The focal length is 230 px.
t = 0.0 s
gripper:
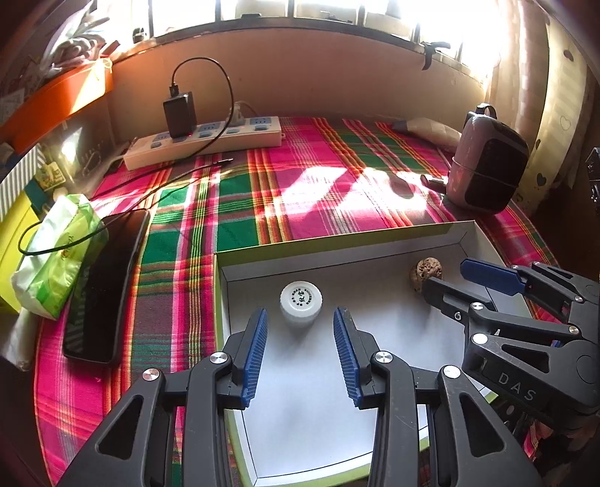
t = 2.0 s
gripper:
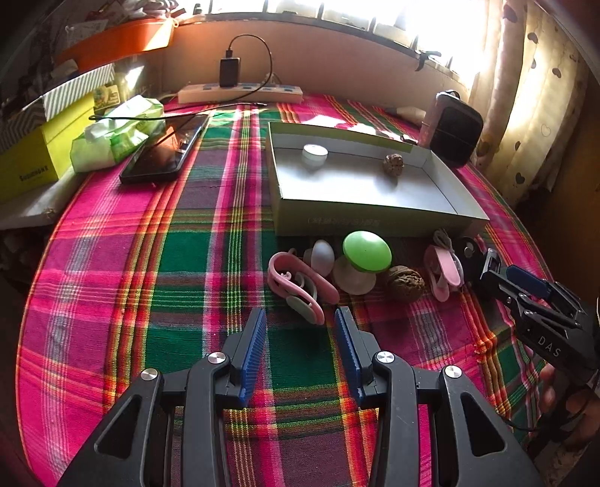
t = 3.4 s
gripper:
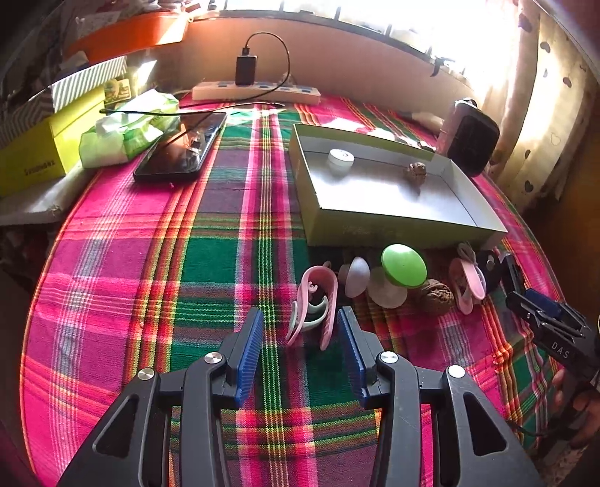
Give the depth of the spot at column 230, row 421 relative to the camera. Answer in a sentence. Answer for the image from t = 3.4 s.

The camera is separated from the spot at column 230, row 421 by 9.2 cm.

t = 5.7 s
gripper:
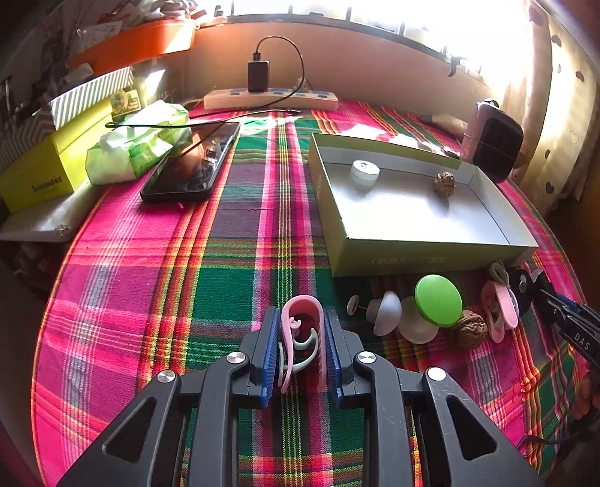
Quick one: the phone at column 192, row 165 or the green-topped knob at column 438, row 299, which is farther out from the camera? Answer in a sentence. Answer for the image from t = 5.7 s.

Depth comparison of the green-topped knob at column 438, row 299 and the phone at column 192, row 165: the farther is the phone.

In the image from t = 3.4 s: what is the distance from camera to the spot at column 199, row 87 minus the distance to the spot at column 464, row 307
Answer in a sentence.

The distance from the camera to the spot at column 199, row 87 minus the distance to the spot at column 464, row 307 comes out to 18.3 cm.

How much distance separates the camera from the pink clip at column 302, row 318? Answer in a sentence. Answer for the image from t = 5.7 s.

The camera sees the pink clip at column 302, row 318 at a depth of 12.7 cm.

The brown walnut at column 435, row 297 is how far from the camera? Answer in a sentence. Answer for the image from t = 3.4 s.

From where the picture was taken, the brown walnut at column 435, row 297 is about 13.4 cm away.

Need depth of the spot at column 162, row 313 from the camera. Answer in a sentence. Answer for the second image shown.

From the lens, the spot at column 162, row 313 is about 12.4 cm away.

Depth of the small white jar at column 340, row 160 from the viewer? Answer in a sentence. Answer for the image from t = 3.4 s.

The small white jar at column 340, row 160 lies at roughly 21.9 cm from the camera.

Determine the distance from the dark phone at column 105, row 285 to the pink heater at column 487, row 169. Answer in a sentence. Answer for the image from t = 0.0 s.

The distance of the dark phone at column 105, row 285 from the pink heater at column 487, row 169 is about 41.9 cm.

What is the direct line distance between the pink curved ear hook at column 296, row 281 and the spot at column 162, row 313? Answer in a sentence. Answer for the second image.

Measured point to point, the pink curved ear hook at column 296, row 281 and the spot at column 162, row 313 are 8.9 cm apart.

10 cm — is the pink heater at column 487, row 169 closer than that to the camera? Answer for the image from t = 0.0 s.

no

